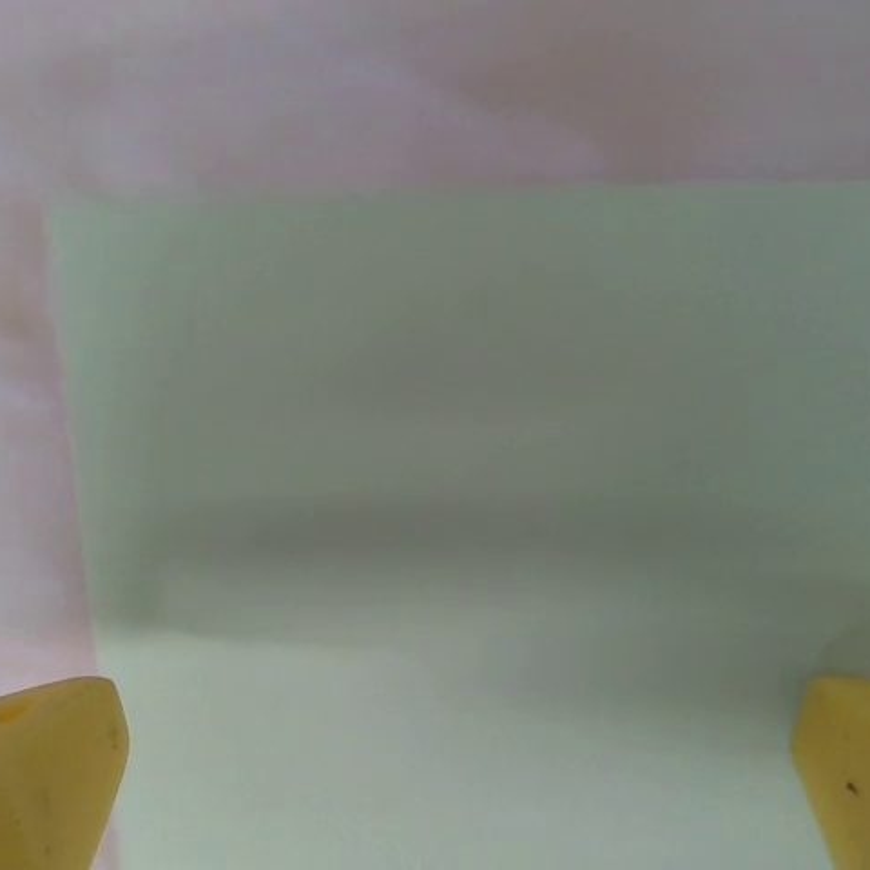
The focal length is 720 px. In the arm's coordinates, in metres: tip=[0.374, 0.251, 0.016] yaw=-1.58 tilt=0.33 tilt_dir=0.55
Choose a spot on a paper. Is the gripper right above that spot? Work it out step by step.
Paper: pixel (492, 502)
Spot straight below the gripper: (472, 685)
Error right in the image ≈ 0.003 m
Error up in the image ≈ 0.027 m
Image right, in the arm's axes = (cos(yaw), sin(yaw)) = (cos(-1.58), sin(-1.58)) = (-0.009, -1.000)
Image up, in the arm's axes = (-sin(yaw), cos(yaw)) = (1.000, -0.009)
Move = error right * image right + error up * image up = 0.003 * (-0.009, -1.000) + 0.027 * (1.000, -0.009) = (0.027, -0.003) m
New position = tip + move = (0.374, 0.251) + (0.027, -0.003) = (0.401, 0.248) m
Distance to move = sqrt(0.027^2 + (-0.003)^2) = 0.027 m
Lined up (within 0.02 m)? 0.027 >= 0.02, so no
